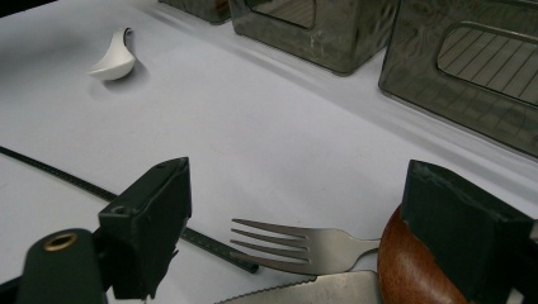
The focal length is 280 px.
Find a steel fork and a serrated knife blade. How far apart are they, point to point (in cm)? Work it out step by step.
Steel fork: pixel (286, 243), depth ≈ 14.0 cm
Serrated knife blade: pixel (317, 290), depth ≈ 12.3 cm
Gap across the image ≈ 2.1 cm
Depth gap = 14.0 - 12.3 = 1.7 cm
Straight-line distance = √(gap across the image² + depth gap²) = √(2.1² + 1.7²) = 2.7 cm
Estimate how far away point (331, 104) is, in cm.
20.8
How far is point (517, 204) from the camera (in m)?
0.142
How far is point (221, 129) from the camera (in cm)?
20.3
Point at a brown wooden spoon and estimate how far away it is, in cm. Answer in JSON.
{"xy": [411, 271], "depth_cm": 10.8}
